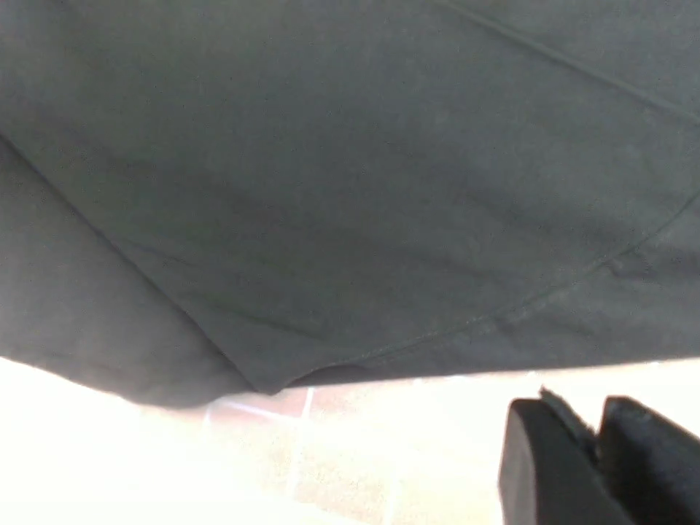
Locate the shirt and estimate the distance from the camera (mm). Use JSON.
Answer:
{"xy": [358, 182], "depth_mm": 309}

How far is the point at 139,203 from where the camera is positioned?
0.328 meters

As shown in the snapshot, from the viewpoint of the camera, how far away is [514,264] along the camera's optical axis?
296 millimetres

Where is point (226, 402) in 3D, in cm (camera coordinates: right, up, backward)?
(-6.0, -6.8, -31.8)

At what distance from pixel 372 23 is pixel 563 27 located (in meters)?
0.084

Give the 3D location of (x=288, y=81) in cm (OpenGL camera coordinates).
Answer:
(-2.9, 8.6, -31.6)

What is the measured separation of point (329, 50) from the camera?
0.313m

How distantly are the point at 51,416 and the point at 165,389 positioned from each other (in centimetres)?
6.6

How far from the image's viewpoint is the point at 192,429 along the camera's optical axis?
321mm

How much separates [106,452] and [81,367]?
4.5cm

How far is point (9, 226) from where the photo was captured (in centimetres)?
34.2

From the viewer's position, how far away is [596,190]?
0.955ft

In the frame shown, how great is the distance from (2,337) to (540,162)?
0.918 feet

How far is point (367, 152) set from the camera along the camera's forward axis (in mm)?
309

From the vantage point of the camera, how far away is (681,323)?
28.5 cm
